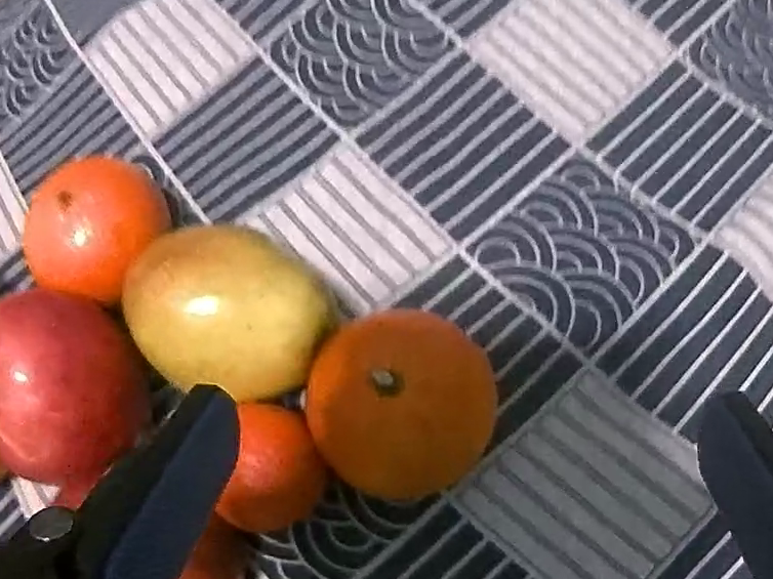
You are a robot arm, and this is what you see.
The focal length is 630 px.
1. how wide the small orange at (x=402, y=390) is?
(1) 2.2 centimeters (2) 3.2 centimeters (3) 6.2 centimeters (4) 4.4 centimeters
(3) 6.2 centimeters
